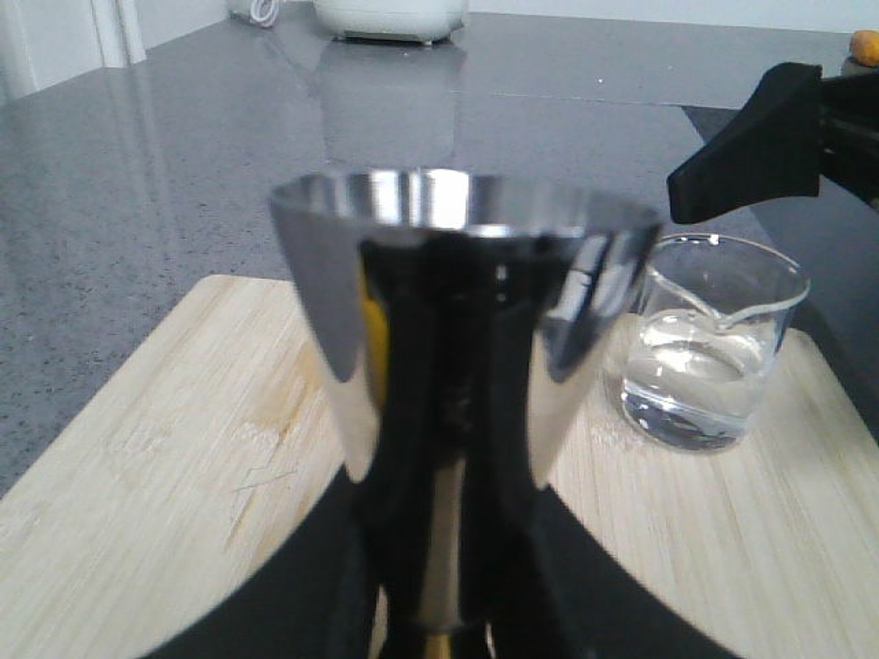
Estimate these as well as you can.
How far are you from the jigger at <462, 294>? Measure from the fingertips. 6.6 centimeters
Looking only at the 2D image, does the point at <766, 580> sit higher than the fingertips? no
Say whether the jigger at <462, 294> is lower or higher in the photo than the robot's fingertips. higher
